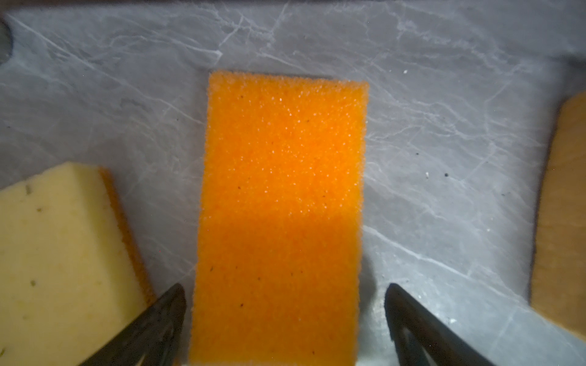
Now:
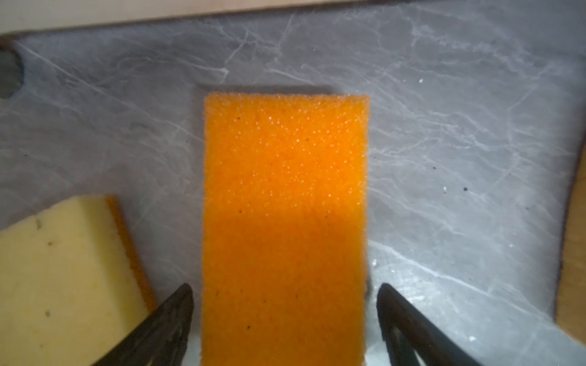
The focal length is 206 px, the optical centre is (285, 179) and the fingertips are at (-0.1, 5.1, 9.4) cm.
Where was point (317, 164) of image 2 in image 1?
[317, 145]
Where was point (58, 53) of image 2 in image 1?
[50, 27]
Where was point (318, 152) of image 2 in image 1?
[318, 133]
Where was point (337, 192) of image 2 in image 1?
[335, 173]
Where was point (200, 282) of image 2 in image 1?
[192, 258]
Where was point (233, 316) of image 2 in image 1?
[227, 292]
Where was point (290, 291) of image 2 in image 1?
[285, 269]
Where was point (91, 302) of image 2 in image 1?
[81, 271]
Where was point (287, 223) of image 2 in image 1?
[285, 201]
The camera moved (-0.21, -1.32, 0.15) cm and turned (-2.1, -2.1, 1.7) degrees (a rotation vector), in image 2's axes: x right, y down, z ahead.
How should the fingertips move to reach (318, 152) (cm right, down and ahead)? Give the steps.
Same point in image 1: (318, 133)
Lens distortion: small
Without the rotation = (318, 133) rotated by (2.1, 2.1, -1.7) degrees = (325, 124)
Shift in y = 124 − 152 = -28 px
Pixels from centre = 124 − 179 = -55 px
Depth = (focal length × move down − pixels from centre × move ahead) ÷ shift = (206 × (-1.32) − (-55) × 0.15) ÷ (-28) = (-271.92 − (-8.25)) ÷ (-28) = -263.67 ÷ (-28) = 9.4 cm
Right of the camera = (x − centre x) × depth ÷ focal length = (318 − 285) × 9.4 ÷ 206 = 1.5 cm
Down from the camera = (y − centre y) × depth ÷ focal length = (152 − 179) × 9.4 ÷ 206 = -1.2 cm
Offset = (right, down, depth) − fingertips = (1.5, -1.2, 9.4) − (-0.1, 5.1, 9.4) = (1.6, -6.3, 0.0) cm
Between the fingers? no
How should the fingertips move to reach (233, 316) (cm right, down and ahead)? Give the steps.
Same point in image 1: (227, 292)
Lens distortion: small
Without the rotation = (227, 292) rotated by (2.1, 2.1, -1.7) degrees = (239, 283)
Shift in y = 283 − 316 = -33 px
Pixels from centre = 283 − 179 = 104 px
Depth = (focal length × move down − pixels from centre × move ahead) ÷ shift = (206 × (-1.32) − 104 × 0.15) ÷ (-33) = (-271.92 − 15.6) ÷ (-33) = -287.52 ÷ (-33) = 8.7 cm
Right of the camera ≈ -2.2 cm
Down from the camera ≈ 5.4 cm
Offset = (right, down, depth) − fingertips = (-2.2, 5.4, 8.7) − (-0.1, 5.1, 9.4) = (-2.1, 0.3, -0.7) cm
Between the fingers? maybe
